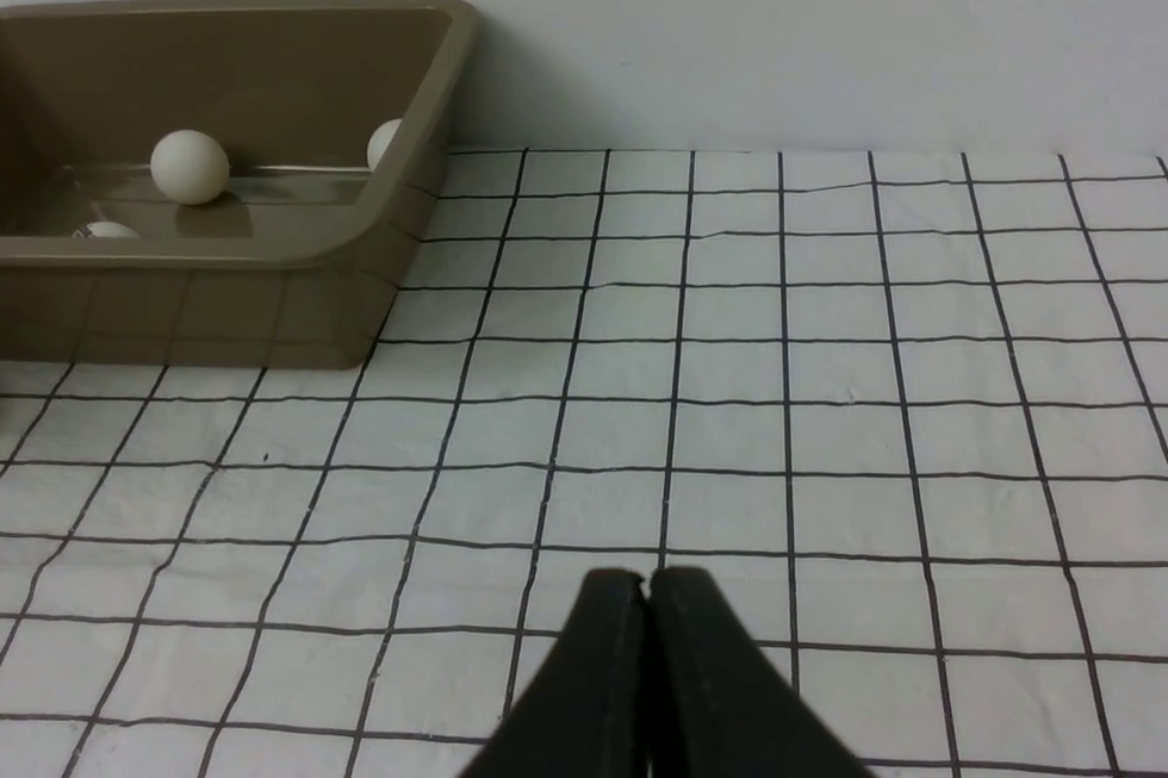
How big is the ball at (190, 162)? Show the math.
True size: about 4.0 cm
Edges: (190, 130), (190, 204)
Size in the image = 204 - 130 = 74 px
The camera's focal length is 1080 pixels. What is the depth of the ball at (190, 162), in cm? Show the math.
Distance = focal length * true size / size in the image = 1080 * 4.0 / 74 = 58.4 cm
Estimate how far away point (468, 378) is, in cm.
48.6
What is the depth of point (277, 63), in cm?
58.7
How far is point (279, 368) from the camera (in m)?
0.50
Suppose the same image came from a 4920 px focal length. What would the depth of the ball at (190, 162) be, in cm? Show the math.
Distance = focal length * true size / size in the image = 4920 * 4.0 / 74 = 265.9 cm
